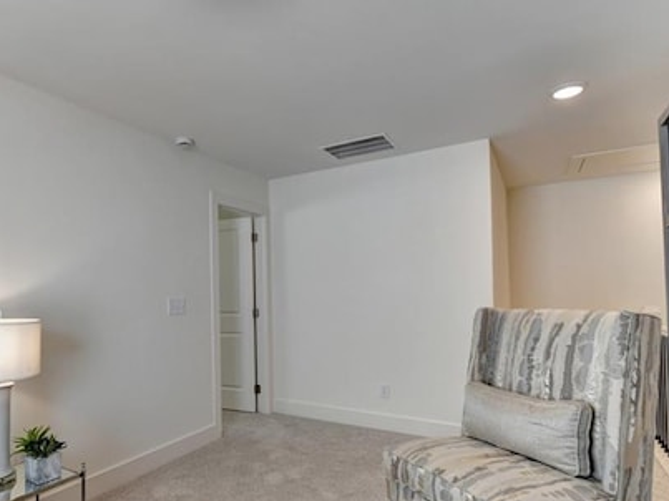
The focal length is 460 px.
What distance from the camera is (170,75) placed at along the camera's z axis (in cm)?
226

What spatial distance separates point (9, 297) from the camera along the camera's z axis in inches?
79.6

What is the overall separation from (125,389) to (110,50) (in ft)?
6.22

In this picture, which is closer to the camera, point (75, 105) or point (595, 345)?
point (595, 345)

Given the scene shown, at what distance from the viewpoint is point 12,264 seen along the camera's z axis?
2.06 metres

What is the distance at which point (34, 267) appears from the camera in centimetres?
216

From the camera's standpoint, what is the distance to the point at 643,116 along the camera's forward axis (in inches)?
132

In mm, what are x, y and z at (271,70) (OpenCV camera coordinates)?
(-331, -884, 2317)

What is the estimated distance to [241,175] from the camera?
398 centimetres

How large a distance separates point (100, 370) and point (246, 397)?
6.54 ft

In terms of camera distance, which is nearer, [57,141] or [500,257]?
[57,141]

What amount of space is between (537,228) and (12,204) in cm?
491

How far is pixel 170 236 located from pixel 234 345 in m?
1.65

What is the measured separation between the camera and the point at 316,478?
274 cm

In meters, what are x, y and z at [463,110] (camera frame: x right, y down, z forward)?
(0.75, -0.84, 3.03)

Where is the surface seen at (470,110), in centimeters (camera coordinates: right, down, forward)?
(79, -84, 304)

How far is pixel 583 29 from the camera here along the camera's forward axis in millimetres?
2219

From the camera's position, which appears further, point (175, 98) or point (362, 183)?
point (362, 183)

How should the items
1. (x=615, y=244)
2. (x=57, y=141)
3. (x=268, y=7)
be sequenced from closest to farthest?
(x=268, y=7), (x=57, y=141), (x=615, y=244)

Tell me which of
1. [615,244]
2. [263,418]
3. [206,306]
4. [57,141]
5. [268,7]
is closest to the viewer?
[268,7]

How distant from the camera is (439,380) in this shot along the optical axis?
3.65 meters

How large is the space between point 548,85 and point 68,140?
8.71 feet

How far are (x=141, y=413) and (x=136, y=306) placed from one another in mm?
704
